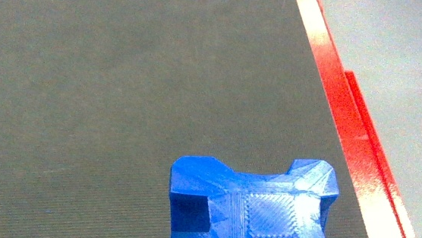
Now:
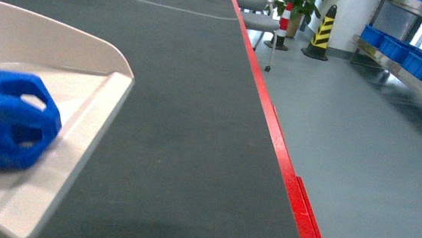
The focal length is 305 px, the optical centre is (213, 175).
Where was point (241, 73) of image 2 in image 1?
out of view
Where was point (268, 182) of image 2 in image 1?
[295, 90]
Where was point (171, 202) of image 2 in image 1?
[136, 157]
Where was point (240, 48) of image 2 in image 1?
out of view
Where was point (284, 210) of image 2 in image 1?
[324, 136]
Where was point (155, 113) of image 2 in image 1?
[115, 11]
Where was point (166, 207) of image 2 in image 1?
[129, 168]
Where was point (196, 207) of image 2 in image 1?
hidden
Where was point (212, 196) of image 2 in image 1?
[202, 134]
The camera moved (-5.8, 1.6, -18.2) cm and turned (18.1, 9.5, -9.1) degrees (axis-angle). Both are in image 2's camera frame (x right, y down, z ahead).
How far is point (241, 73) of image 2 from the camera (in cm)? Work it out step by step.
In image 1: out of view, so can't triangulate
Depth by eye ≈ 89.2 cm
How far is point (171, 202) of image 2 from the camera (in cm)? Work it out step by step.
In image 1: (136, 157)
Lens distortion: small
Corrected for the turn = (136, 157) rotated by (-18.1, -9.5, 9.1) degrees = (72, 239)
Parallax in x = 72 − 171 = -99 px
Pixels from centre = 72 − 213 = -141 px
Depth = (focal length × move right − pixels from centre × move ahead) / parallax = (305 × (-5.8) − (-141) × (-18.2)) / (-99) = (-1769 − 2566.2) / (-99) = -4335.2 / (-99) = 43.8 cm
